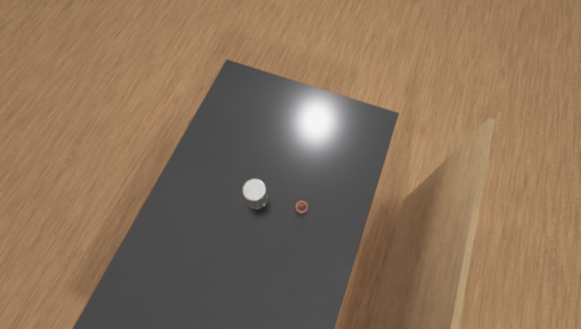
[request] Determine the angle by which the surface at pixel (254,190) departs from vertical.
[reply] 90°
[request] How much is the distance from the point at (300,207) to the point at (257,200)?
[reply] 17 centimeters
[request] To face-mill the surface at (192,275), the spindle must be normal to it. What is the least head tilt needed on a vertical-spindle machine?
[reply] 0°
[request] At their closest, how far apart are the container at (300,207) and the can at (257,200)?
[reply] 10 centimeters
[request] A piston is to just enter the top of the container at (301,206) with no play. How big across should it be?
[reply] 3 centimeters
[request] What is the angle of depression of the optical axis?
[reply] 67°
